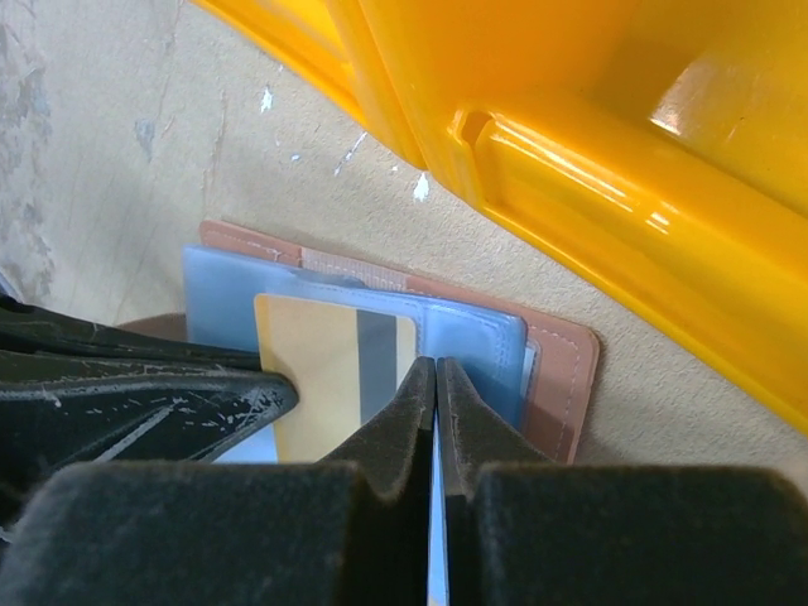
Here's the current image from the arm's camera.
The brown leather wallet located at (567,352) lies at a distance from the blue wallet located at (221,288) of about 4.9 inches.
